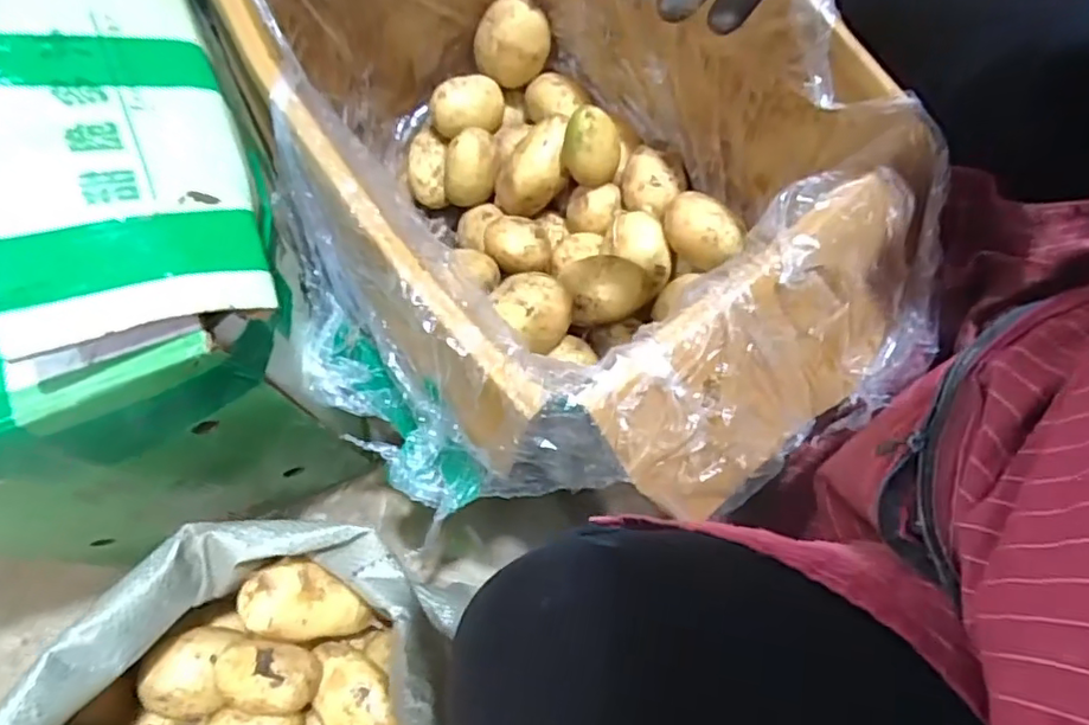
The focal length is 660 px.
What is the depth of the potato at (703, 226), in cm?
60.8
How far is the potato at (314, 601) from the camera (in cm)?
45.5
